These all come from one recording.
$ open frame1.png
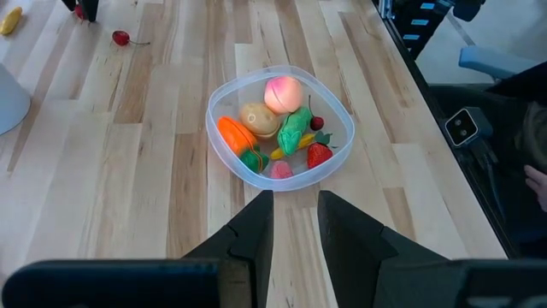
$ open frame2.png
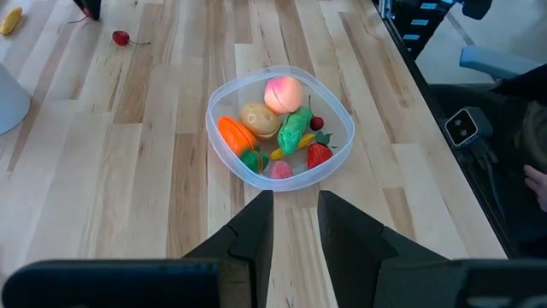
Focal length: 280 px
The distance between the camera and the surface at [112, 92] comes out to 40 cm.
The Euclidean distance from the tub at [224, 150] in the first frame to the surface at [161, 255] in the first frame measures 13 cm.
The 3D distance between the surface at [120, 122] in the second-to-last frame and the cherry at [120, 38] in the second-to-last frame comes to 17 cm.
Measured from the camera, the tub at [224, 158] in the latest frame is 34 cm away.
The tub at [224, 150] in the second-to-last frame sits 33 cm from the camera.
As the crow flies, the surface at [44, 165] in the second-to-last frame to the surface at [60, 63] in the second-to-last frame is 18 cm.
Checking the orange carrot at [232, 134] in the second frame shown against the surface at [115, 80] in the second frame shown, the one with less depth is the orange carrot at [232, 134] in the second frame shown.
